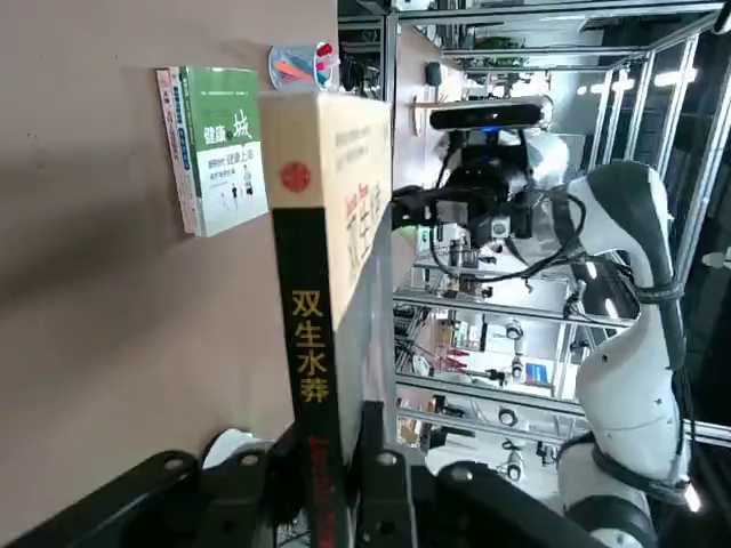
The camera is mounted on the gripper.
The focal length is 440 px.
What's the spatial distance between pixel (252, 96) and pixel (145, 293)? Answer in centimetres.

Approximately 36.5 cm

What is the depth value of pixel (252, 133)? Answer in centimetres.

Approximately 75.0 cm

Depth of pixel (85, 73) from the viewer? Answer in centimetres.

Approximately 49.3 cm

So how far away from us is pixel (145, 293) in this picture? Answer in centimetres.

Approximately 61.9 cm

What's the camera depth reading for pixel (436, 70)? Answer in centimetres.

Approximately 242.6 cm

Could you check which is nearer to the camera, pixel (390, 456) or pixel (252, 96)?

Pixel (390, 456)

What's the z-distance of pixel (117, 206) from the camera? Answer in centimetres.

Approximately 55.6 cm

